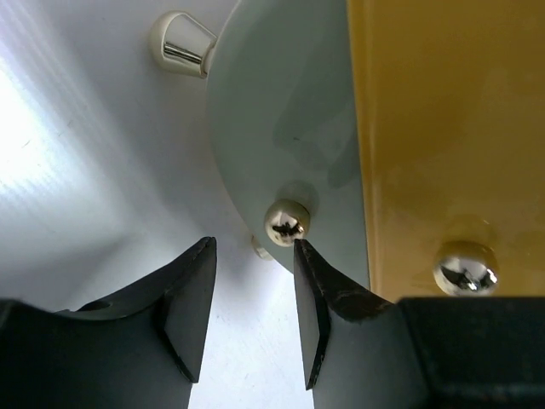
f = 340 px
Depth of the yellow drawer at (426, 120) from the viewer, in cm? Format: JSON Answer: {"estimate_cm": 9.5}
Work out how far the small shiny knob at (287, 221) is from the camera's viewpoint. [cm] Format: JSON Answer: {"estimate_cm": 15.6}
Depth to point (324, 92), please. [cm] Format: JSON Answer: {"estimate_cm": 10.6}
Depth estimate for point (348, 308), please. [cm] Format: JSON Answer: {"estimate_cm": 7.3}
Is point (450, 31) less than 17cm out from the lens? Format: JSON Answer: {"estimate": true}
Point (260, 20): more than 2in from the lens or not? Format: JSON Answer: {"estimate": true}
